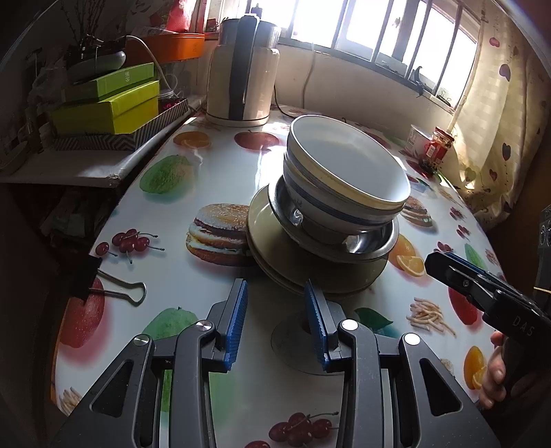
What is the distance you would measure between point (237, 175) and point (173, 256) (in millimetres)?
148

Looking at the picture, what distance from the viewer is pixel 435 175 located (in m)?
0.48

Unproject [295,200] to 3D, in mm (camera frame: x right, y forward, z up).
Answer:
(16, 151, 23)

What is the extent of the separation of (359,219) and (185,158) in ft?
0.90

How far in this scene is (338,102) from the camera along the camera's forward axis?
58.2 cm

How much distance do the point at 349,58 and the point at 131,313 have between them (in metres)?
0.78

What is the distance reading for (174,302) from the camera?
162 mm

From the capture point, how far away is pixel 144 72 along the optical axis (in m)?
0.28

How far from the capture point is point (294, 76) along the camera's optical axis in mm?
532

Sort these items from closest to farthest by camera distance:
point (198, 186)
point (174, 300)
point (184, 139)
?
point (174, 300)
point (198, 186)
point (184, 139)

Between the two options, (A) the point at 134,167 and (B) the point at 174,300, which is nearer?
(B) the point at 174,300

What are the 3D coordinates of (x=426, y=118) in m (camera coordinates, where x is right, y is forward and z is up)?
(0.575, 0.559, 0.425)

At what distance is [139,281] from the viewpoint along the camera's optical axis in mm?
165

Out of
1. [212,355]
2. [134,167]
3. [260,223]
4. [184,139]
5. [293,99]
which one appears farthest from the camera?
[293,99]

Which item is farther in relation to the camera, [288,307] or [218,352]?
[288,307]

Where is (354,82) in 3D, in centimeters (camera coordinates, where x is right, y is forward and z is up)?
(26.0, 52.4, 48.2)

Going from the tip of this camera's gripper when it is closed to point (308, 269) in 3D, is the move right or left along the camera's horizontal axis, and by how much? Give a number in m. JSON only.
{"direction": "right", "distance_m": 0.028}

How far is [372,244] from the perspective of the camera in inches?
6.88

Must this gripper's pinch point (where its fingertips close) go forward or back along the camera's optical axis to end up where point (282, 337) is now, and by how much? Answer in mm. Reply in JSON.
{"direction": "forward", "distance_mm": 29}

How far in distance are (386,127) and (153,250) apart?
0.78 meters

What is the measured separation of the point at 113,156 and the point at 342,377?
1.500 feet

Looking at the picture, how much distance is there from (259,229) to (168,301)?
0.10 m

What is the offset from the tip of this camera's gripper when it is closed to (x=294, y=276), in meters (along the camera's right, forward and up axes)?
(0.016, 0.033, 0.000)

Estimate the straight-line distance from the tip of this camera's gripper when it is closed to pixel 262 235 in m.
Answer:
0.06

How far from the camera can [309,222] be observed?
165 millimetres

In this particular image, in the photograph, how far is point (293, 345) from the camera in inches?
6.15

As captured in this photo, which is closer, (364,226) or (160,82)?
(364,226)
